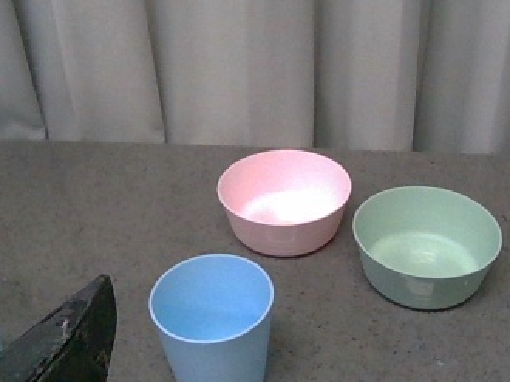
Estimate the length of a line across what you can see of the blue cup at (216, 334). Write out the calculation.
True size ≈ 6.5 cm
Edges: (159, 334), (269, 334)
Size in pixels = 269 - 159 = 110 px
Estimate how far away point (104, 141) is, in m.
0.717
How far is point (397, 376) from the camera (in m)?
0.429
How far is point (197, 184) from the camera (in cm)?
63.9
